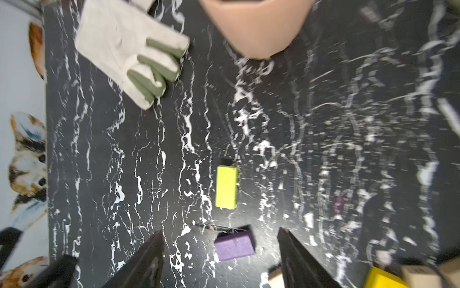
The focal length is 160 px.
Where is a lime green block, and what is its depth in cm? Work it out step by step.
Pixel: (226, 186)
Opposite edges: (216, 187), (236, 187)
Size in pixels = 236 - 216 = 20 px
Physical size ≈ 3.1 cm
Depth = focal length * physical size / size in pixels = 160 * 3.1 / 20 = 24.8 cm
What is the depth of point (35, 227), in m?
0.423
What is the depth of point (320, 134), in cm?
22.4
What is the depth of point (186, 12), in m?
0.280
